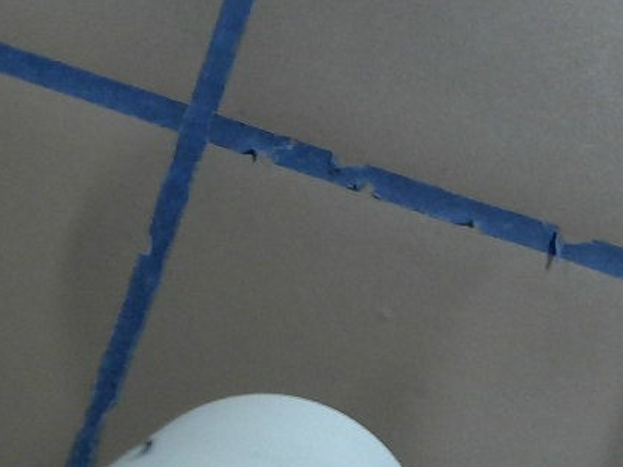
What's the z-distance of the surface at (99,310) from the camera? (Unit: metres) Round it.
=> Depth: 0.23 m.
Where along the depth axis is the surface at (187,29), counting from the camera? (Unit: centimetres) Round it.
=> The depth is 24 cm.
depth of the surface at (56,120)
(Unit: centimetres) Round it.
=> Maybe 24 cm.
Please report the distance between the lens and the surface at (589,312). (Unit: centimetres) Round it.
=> Somewhere near 22 cm.
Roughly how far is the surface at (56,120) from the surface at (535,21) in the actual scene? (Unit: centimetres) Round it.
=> Roughly 16 cm.
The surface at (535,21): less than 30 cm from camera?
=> Yes.
